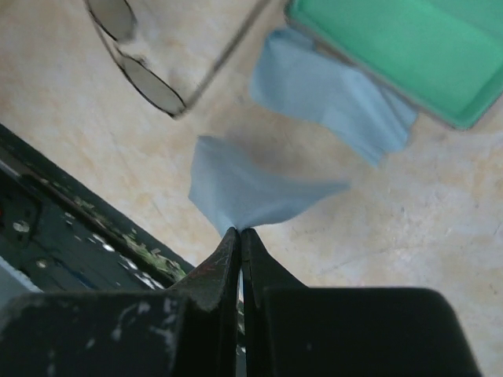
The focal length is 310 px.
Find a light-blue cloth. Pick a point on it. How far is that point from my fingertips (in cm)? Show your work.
Where the fingertips would meet: pixel (243, 232), depth: about 14.9 cm
Light-blue cloth: pixel (299, 82), depth: about 24.0 cm
Ahead = object depth - fingertip depth = 24.0 - 14.9 = 9.1 cm
Right of the fingertips: about 4.1 cm
Down from the fingertips: about -10.5 cm
Distance = sqrt(ahead^2 + right^2 + down^2) = sqrt(9.1^2 + 4.1^2 + (-10.5)^2) = 14.5 cm
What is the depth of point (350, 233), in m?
0.259
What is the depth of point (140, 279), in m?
0.333
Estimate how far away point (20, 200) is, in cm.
36.3
